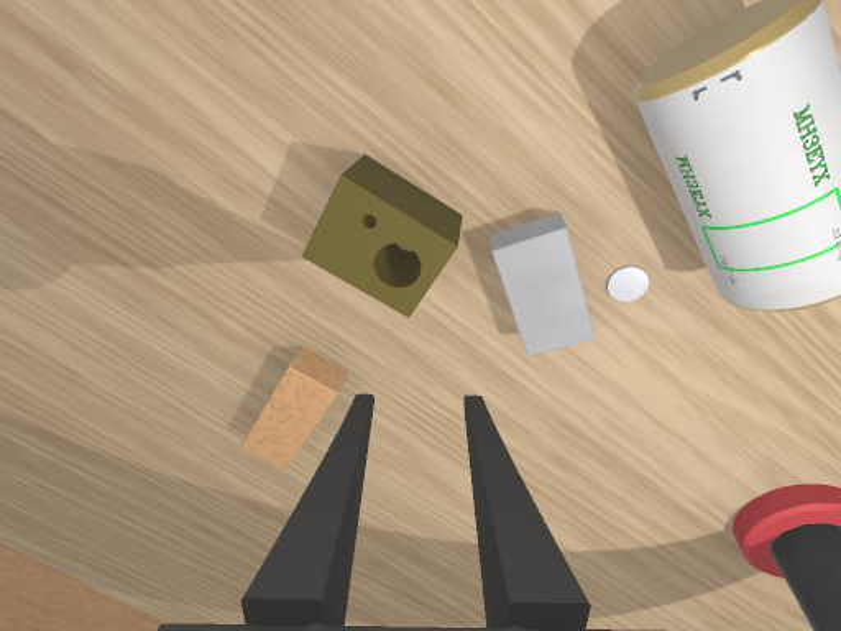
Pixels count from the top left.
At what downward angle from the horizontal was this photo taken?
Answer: 59°
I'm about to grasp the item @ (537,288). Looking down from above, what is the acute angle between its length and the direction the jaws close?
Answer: 67°
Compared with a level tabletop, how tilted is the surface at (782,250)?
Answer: 21°
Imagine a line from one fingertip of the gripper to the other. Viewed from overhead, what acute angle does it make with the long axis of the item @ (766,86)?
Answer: 55°
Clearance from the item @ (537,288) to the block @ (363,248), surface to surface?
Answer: 2 cm
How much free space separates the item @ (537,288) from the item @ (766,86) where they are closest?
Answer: 5 cm
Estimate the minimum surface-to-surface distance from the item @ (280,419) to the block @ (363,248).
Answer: 9 cm
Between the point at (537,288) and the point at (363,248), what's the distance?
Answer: 10 cm
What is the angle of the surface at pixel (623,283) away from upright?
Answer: 90°
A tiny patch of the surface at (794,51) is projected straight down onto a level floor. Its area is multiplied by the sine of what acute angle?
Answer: 72°
